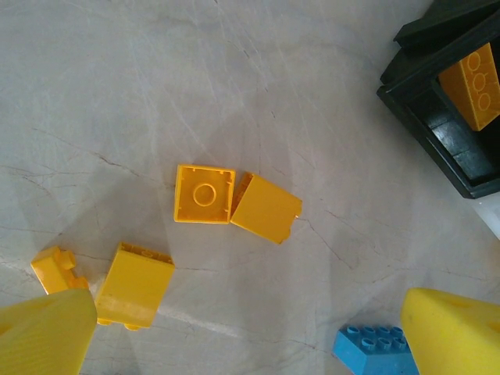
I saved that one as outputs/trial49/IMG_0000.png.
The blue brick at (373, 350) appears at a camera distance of 21.9 centimeters.
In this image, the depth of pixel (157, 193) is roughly 17.5 centimeters.
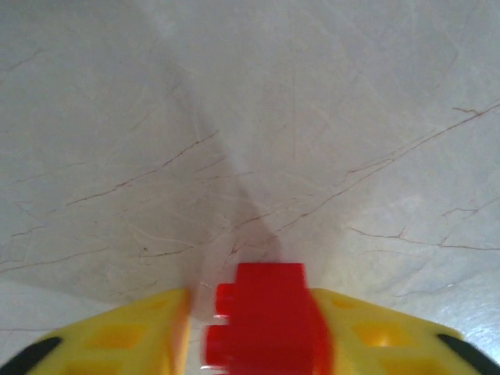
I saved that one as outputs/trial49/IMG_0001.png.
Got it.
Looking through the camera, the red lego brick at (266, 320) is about 7.1 centimeters away.
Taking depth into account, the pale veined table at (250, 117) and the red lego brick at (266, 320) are 4.9 centimeters apart.
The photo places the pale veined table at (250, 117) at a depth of 7.6 centimeters.
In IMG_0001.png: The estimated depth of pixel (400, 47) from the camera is 7.4 centimeters.
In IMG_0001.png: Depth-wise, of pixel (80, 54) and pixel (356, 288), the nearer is pixel (80, 54).
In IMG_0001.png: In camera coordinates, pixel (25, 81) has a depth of 6.9 centimeters.
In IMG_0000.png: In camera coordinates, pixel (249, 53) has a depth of 18.1 centimeters.
